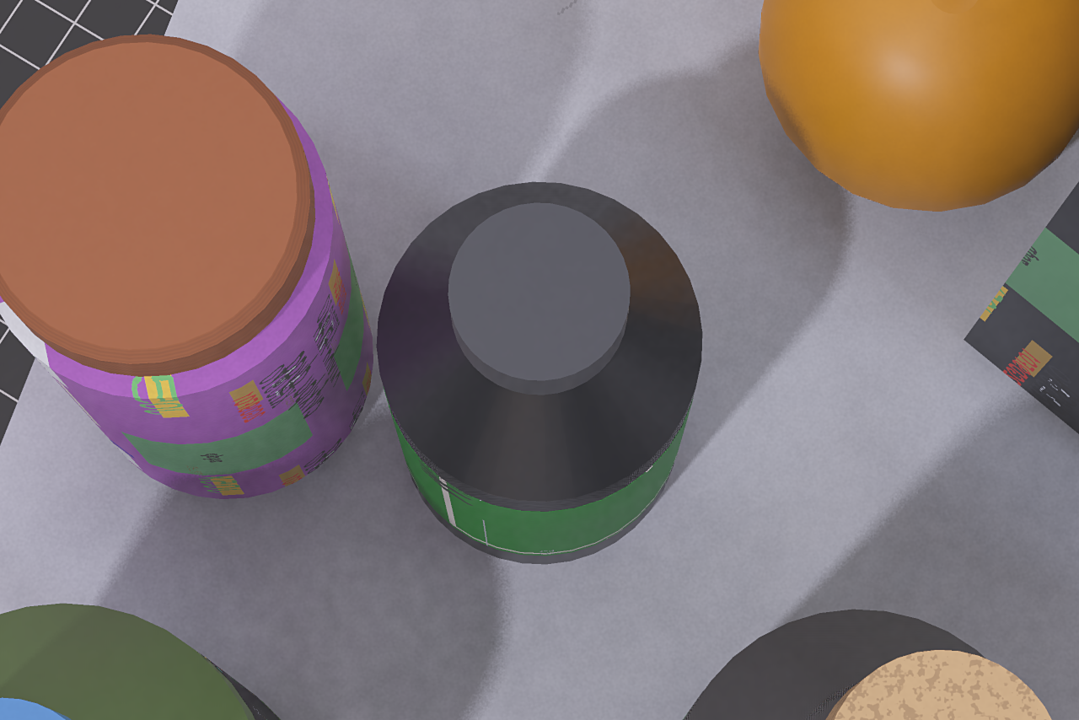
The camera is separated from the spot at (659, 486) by 57cm.
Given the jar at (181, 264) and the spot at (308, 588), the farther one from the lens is the spot at (308, 588).
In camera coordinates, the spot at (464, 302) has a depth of 47cm.
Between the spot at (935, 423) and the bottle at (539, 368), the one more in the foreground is the bottle at (539, 368).
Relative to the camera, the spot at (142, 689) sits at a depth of 45cm.
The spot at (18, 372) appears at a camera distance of 137cm.
